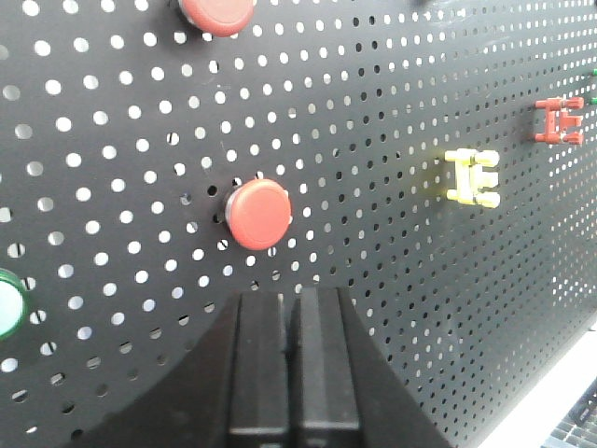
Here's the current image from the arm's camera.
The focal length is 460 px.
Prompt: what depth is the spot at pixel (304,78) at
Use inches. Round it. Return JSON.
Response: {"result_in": 11}

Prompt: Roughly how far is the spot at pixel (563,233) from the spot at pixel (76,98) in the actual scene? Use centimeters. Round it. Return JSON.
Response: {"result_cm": 53}

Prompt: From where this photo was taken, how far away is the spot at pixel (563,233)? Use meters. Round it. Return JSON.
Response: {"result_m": 0.53}

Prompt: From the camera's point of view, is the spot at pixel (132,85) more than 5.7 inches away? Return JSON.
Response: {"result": true}

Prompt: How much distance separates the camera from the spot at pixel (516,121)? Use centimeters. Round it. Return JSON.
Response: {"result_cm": 44}

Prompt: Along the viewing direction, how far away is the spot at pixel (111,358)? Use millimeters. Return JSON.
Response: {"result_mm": 227}

